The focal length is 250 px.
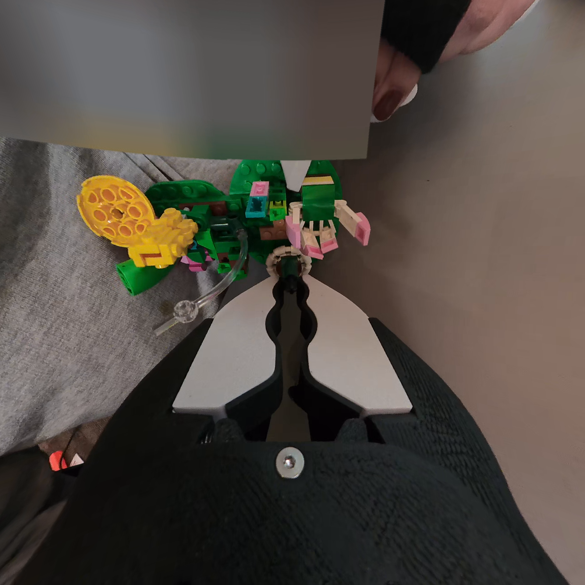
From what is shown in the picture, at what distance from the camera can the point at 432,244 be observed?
14.5 centimetres

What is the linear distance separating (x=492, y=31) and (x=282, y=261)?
0.141m

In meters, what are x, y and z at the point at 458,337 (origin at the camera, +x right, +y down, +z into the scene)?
(0.084, 0.023, 0.124)

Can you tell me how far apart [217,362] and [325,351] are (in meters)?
0.034

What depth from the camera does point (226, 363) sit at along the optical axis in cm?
7.6

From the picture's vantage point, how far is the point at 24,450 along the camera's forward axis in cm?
17.7

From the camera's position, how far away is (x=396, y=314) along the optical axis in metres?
0.140

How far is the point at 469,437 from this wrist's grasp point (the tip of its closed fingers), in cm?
10.5

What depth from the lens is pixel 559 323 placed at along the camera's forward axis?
0.111 meters

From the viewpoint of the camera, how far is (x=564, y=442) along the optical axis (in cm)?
9.8

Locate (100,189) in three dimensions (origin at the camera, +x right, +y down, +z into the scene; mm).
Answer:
(-82, -44, 104)

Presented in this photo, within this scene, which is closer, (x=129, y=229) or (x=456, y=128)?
(x=129, y=229)

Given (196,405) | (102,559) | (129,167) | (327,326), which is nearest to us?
(102,559)

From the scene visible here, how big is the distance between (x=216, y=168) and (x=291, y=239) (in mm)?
125

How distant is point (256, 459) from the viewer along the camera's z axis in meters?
0.050

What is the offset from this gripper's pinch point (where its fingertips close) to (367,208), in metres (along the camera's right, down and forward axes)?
(0.053, -0.050, 0.026)

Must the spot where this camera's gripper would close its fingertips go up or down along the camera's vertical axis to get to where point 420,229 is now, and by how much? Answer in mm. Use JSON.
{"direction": "up", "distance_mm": 31}

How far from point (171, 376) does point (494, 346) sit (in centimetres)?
14.0

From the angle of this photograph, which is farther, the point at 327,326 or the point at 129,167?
the point at 129,167

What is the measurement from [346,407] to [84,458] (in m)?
1.668

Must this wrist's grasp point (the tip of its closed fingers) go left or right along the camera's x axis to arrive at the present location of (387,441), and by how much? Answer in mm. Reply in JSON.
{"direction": "right", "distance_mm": 23}

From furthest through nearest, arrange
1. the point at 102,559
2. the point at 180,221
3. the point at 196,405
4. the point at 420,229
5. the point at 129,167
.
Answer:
the point at 129,167, the point at 420,229, the point at 180,221, the point at 196,405, the point at 102,559

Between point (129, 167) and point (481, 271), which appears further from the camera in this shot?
point (129, 167)

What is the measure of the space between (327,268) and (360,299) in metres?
0.032

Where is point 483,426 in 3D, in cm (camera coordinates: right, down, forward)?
(8.5, 6.0, 11.0)

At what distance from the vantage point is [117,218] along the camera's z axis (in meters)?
0.109

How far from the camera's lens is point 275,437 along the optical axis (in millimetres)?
144
